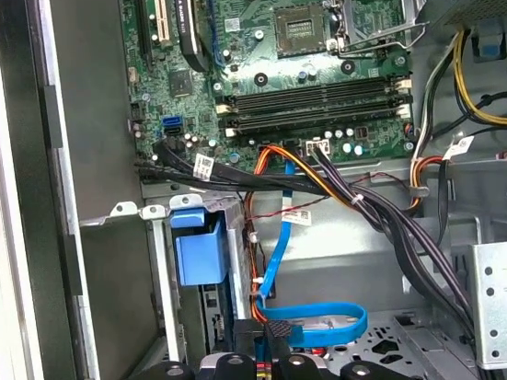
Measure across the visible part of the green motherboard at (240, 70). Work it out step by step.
True size: about 24.6 cm
Edges: (128, 70), (409, 70)
Size in the image = 409 - 128 = 281 px
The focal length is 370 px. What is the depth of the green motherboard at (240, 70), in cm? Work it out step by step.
Depth = focal length * true size / size in the image = 370 * 24.6 / 281 = 32.4 cm
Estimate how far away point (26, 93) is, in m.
0.179
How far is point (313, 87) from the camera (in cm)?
31.1
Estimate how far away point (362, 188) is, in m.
0.270
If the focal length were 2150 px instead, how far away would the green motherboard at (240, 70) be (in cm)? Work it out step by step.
Depth = focal length * true size / size in the image = 2150 * 24.6 / 281 = 188.2 cm
